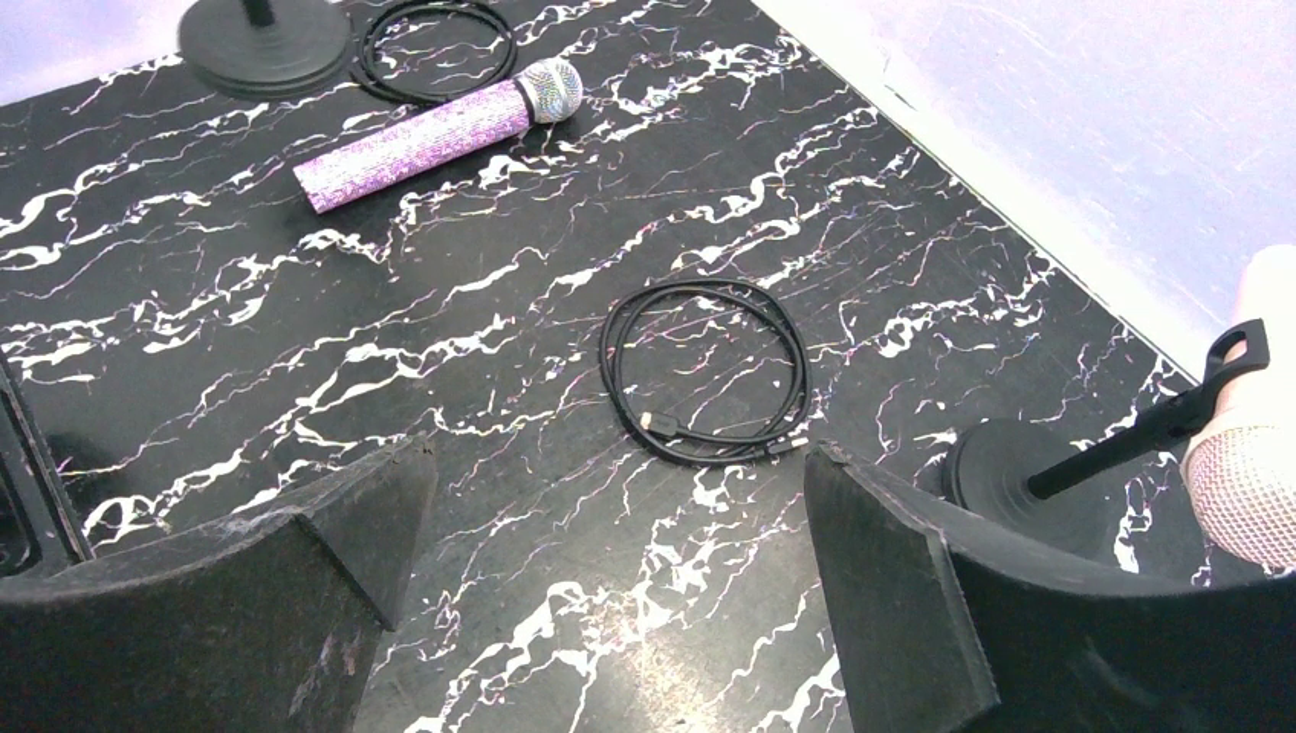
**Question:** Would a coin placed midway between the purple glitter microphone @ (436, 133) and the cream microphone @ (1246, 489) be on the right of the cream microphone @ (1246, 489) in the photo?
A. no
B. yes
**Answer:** A

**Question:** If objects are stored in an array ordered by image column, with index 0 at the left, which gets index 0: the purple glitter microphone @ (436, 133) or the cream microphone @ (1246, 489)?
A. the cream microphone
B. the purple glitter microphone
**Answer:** B

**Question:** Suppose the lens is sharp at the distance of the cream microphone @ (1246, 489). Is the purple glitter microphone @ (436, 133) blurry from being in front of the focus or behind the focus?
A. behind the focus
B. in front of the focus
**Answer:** A

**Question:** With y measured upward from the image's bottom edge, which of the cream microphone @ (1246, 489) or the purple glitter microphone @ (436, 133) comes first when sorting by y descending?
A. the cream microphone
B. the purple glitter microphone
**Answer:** B

